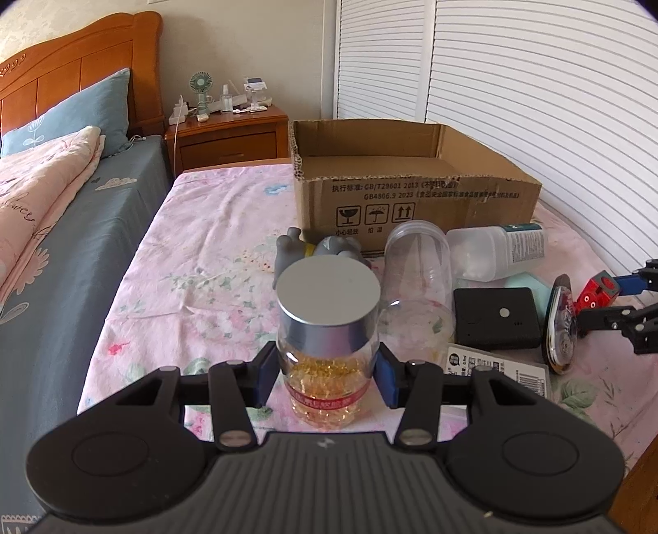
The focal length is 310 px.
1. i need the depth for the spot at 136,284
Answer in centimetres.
That's 24.5 cm.
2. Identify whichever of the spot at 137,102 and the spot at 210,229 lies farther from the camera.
That would be the spot at 137,102.
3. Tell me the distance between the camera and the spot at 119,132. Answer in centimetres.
Approximately 84.5 cm.
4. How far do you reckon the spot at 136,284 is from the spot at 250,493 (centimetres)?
About 26.1 cm.
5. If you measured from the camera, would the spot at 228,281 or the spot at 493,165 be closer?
Looks like the spot at 228,281.
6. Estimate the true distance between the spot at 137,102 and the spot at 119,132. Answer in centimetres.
Just about 20.5 cm.
